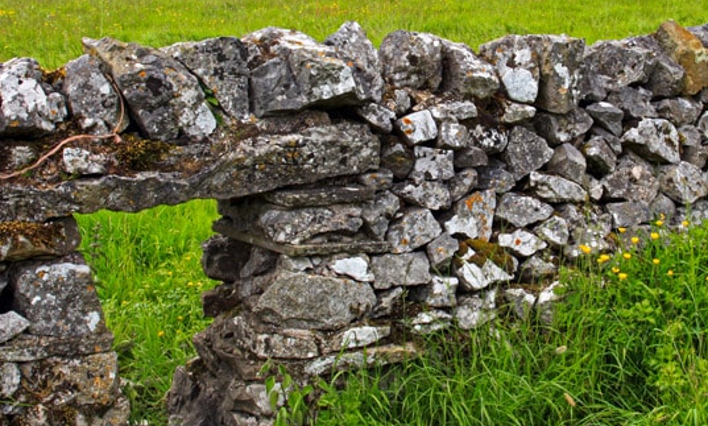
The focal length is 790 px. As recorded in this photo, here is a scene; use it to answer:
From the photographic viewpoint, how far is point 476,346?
4.21 m

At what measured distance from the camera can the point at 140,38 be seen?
32.9 ft

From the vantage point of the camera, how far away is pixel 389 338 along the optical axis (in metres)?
4.22

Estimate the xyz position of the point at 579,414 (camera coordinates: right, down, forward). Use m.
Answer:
(1.17, 1.04, 4.14)

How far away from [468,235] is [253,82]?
145cm

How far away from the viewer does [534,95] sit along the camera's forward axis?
4509 millimetres

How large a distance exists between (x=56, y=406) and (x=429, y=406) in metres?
1.73

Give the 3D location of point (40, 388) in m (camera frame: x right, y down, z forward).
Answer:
(-1.34, 0.75, 3.55)

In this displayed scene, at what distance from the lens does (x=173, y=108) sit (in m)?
3.65

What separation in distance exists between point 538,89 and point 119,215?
147 inches

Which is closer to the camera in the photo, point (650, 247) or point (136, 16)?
point (650, 247)

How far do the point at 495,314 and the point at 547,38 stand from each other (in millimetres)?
1613

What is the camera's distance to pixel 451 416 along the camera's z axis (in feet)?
13.2

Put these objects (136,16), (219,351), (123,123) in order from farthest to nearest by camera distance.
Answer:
(136,16) > (219,351) > (123,123)

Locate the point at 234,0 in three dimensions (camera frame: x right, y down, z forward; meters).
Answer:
(-2.23, -3.96, 14.67)

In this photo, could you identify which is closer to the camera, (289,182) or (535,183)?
(289,182)

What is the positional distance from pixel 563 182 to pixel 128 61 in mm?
2515

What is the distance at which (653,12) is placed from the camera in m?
11.6

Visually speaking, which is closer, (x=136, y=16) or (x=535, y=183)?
(x=535, y=183)

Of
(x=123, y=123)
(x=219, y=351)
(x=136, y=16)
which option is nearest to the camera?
(x=123, y=123)

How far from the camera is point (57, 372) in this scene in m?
3.58

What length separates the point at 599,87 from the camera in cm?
482

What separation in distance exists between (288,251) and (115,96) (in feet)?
3.56
